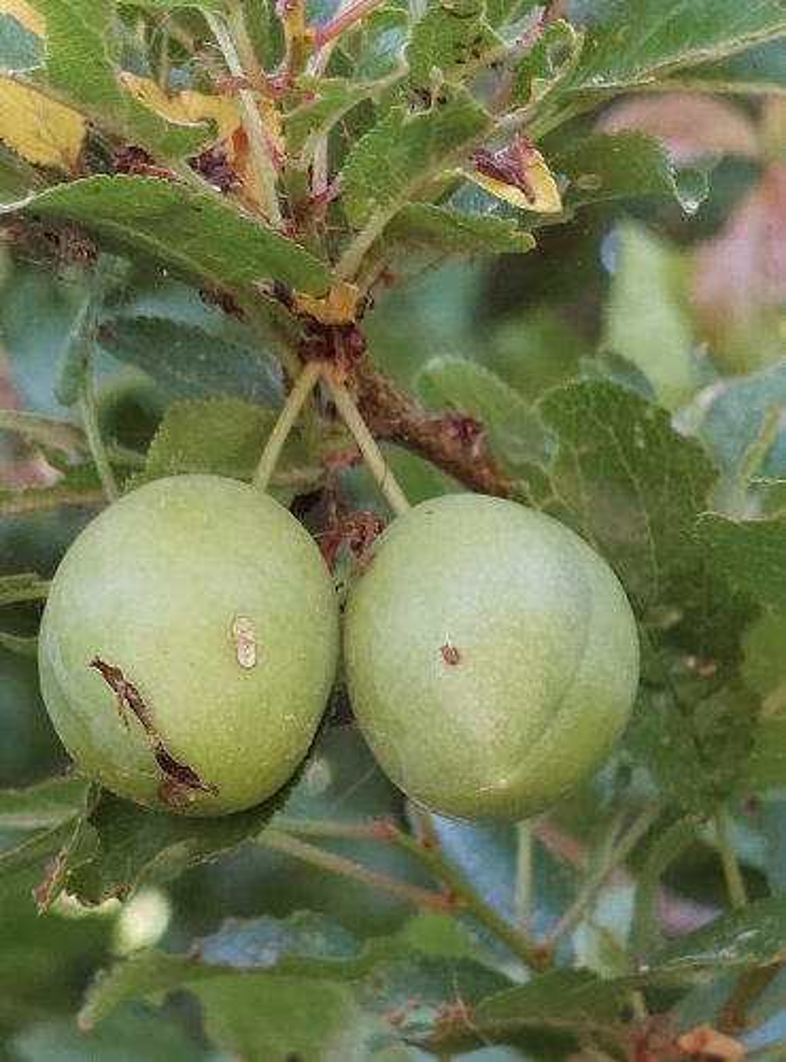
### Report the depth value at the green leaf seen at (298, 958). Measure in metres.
Approximately 0.351 metres.

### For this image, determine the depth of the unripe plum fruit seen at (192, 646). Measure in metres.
Approximately 0.269 metres.

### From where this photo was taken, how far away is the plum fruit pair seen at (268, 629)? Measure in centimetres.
Approximately 27.2 centimetres.

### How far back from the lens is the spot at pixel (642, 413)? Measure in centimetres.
Approximately 31.7 centimetres.

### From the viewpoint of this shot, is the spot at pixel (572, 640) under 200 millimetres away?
Nope.

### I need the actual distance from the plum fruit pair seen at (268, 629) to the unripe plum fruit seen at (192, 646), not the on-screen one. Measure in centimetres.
Approximately 0.8 centimetres.

